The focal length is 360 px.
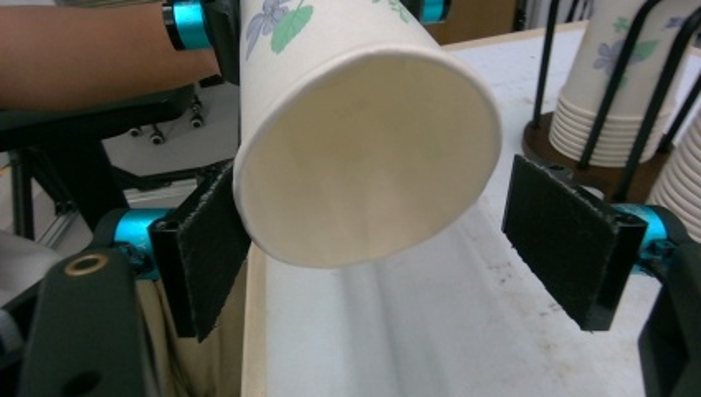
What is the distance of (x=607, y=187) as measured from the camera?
0.252 meters

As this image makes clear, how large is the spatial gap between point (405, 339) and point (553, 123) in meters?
0.218

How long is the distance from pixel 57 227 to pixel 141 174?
1.442ft

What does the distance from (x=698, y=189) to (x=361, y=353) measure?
19.5 centimetres

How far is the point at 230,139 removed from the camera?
6.602 ft

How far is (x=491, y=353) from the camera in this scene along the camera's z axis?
182 mm

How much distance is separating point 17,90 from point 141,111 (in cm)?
9.5

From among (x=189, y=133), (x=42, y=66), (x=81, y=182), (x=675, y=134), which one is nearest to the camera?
(x=675, y=134)

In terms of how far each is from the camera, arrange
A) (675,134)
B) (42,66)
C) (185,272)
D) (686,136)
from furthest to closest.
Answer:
(42,66), (675,134), (686,136), (185,272)

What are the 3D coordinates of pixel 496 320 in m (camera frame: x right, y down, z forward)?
(0.080, 0.066, 0.195)

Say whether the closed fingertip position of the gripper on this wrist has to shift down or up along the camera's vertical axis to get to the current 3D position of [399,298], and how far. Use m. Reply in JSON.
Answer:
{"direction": "down", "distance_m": 0.051}

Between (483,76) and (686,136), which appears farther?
(483,76)

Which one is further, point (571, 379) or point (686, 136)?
point (686, 136)

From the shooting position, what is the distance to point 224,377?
12.25 inches

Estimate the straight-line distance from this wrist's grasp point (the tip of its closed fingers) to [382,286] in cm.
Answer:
11.9

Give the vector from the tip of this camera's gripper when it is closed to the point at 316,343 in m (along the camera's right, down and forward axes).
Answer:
(-0.027, 0.072, 0.086)

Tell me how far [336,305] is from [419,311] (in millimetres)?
49

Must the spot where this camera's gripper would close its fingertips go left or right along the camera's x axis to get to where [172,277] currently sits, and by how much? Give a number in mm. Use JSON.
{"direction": "left", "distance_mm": 44}

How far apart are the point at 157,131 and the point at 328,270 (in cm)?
226.5

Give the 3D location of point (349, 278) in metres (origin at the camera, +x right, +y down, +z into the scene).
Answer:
(0.000, 0.051, 0.230)

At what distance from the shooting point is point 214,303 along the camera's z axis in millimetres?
82

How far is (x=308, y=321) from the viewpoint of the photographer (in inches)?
8.25

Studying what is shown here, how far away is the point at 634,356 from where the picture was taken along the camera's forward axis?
0.562 feet

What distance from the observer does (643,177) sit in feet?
0.818

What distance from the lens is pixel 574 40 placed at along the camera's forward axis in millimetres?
484

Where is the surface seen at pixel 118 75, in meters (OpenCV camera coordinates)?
(-0.194, -0.104, 0.299)

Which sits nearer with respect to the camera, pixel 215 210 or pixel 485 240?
pixel 215 210
